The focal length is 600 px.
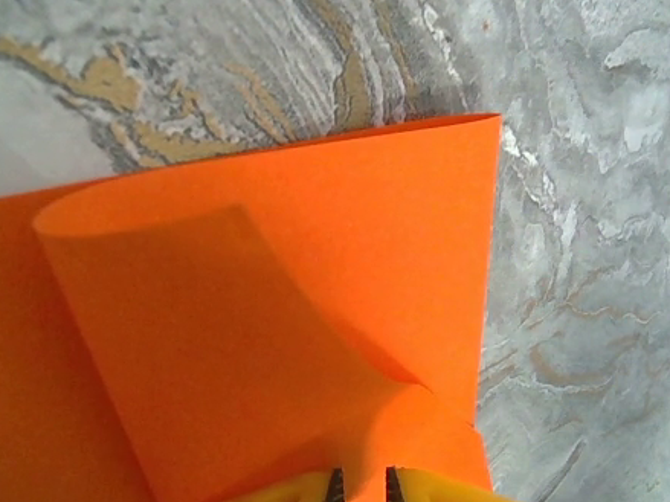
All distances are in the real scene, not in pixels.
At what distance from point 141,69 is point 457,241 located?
2.29 inches

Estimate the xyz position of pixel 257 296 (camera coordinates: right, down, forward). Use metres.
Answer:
(-0.010, 0.006, 0.075)

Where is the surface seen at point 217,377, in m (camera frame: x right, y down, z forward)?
(-0.014, 0.016, 0.074)

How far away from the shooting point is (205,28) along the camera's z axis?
63mm

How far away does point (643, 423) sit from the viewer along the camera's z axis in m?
0.190

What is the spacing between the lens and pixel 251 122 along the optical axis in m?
0.069

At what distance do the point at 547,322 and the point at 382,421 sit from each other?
0.053 m

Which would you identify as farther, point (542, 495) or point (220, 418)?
point (542, 495)

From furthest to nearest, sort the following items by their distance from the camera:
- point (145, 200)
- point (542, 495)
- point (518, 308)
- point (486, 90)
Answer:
1. point (542, 495)
2. point (518, 308)
3. point (486, 90)
4. point (145, 200)

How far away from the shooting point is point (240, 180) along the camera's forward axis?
70 mm

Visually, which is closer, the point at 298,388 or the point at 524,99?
the point at 298,388

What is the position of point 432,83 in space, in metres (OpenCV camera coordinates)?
(0.014, -0.024, 0.087)

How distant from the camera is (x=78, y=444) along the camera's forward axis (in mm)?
64

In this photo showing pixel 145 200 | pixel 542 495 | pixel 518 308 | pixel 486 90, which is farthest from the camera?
pixel 542 495

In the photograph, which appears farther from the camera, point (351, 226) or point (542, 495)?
point (542, 495)

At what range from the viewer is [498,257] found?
10.9 centimetres

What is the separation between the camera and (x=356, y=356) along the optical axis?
88 mm

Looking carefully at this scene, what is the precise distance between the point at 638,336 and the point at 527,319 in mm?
67

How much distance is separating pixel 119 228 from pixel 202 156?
1.2cm

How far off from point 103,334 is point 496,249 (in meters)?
0.071

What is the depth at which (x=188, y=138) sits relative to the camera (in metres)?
0.064

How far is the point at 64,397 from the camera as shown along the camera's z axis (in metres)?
0.063

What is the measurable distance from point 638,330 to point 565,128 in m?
0.081
